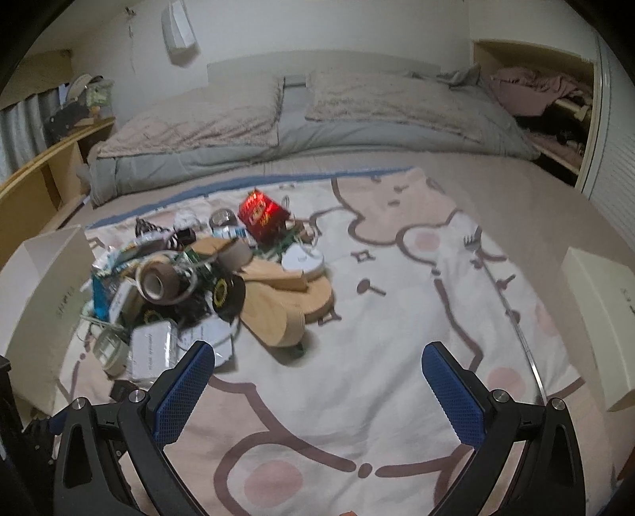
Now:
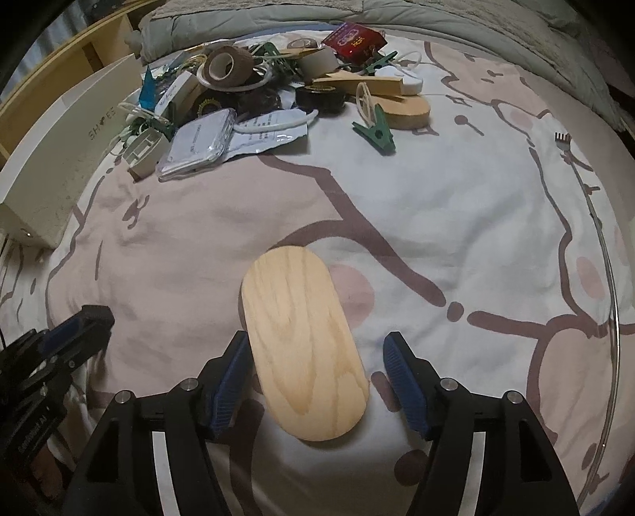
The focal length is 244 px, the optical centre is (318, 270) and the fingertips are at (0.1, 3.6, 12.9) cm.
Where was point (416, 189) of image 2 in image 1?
[321, 390]
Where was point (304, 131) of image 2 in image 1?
[229, 348]
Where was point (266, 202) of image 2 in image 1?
[215, 419]
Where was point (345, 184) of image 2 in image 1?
[266, 400]
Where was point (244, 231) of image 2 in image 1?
[206, 442]
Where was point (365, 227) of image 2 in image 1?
[285, 434]
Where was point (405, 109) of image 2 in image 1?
[308, 306]
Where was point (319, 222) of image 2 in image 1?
[252, 435]
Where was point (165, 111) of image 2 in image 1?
[118, 319]
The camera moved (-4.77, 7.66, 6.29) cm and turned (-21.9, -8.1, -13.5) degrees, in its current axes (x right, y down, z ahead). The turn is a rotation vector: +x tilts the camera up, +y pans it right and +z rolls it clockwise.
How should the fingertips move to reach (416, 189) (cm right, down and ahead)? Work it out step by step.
Match in image 1: (321, 390)
Lens distortion: too large to triangulate
Depth by eye ≈ 14.3 cm
Right of the camera ≈ 6.4 cm
Down from the camera ≈ -5.3 cm
Offset = (right, down, depth) - fingertips = (6.4, -5.3, 14.3) - (0.1, 3.6, 12.9) = (6.3, -8.9, 1.4) cm
Between the fingers? no
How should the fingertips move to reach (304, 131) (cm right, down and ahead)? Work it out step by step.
Match in image 1: (229, 348)
Lens distortion: too large to triangulate
Depth by eye ≈ 16.3 cm
Right of the camera ≈ -1.1 cm
Down from the camera ≈ -10.5 cm
Offset = (right, down, depth) - fingertips = (-1.1, -10.5, 16.3) - (0.1, 3.6, 12.9) = (-1.2, -14.1, 3.4) cm
Between the fingers? no
